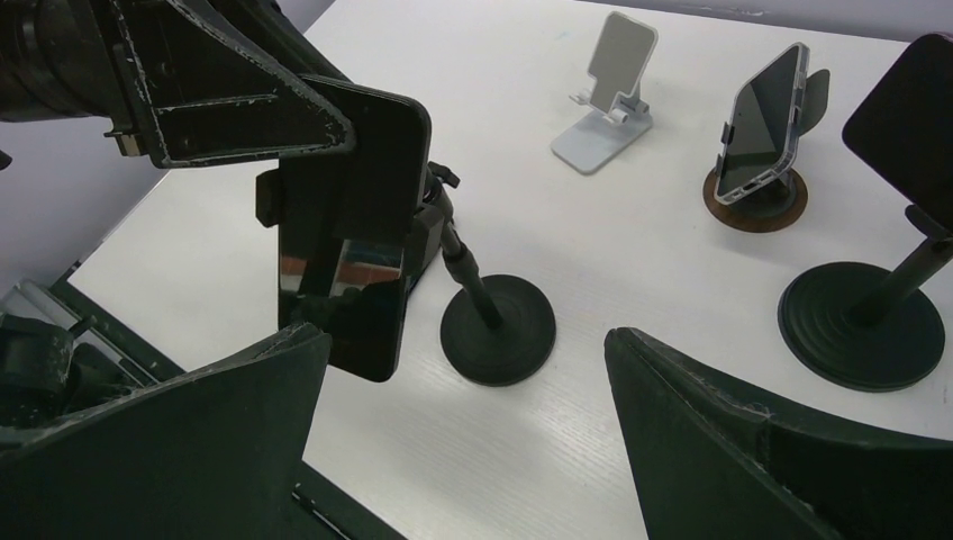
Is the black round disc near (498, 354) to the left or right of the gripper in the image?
right

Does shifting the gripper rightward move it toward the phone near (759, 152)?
Yes.

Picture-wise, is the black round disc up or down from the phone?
down

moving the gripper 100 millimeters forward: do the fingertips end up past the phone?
No.

